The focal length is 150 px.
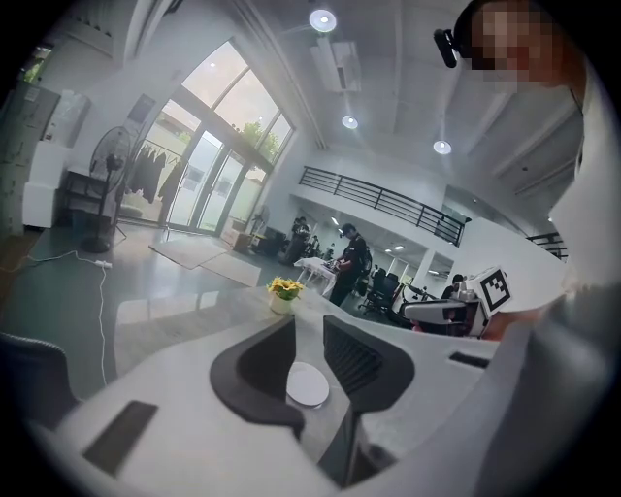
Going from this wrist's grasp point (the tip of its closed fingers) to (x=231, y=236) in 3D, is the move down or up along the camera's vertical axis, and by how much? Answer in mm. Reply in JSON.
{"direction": "up", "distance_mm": 253}

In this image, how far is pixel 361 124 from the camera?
3771 mm

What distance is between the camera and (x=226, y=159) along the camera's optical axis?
3.055 m

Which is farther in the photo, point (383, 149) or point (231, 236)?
point (383, 149)

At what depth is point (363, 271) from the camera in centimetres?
228.7

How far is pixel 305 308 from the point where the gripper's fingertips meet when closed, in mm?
810

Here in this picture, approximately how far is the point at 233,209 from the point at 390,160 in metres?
5.438

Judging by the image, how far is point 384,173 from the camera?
14.313ft

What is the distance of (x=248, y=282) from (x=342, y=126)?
5.551 metres

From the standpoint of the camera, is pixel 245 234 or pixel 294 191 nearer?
pixel 245 234

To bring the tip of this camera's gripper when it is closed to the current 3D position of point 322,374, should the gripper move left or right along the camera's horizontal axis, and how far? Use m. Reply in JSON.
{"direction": "right", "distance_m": 0.043}

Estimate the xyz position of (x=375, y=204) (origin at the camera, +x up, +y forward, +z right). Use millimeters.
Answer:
(1282, 4377, 2201)

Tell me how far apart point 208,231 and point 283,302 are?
387.1cm

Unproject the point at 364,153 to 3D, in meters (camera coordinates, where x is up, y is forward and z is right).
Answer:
(3.323, 4.678, 2.080)

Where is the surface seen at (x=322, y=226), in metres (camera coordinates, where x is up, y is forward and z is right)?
(0.769, 6.402, 0.653)

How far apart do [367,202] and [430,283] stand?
168.29 inches

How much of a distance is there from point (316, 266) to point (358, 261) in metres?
0.666

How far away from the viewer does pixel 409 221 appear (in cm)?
397.8

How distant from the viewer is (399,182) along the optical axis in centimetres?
416.0

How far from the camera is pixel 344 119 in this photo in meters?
3.629

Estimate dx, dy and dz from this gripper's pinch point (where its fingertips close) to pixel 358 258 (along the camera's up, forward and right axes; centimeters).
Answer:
(-17.9, 209.9, 78.6)

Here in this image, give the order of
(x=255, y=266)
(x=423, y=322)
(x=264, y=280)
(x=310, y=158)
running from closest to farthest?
(x=423, y=322), (x=264, y=280), (x=255, y=266), (x=310, y=158)

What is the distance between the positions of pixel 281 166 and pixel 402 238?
4.570m

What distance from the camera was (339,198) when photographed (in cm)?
487.5

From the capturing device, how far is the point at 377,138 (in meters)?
3.940

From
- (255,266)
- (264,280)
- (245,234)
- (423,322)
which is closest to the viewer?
(423,322)

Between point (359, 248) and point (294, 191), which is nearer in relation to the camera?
point (359, 248)
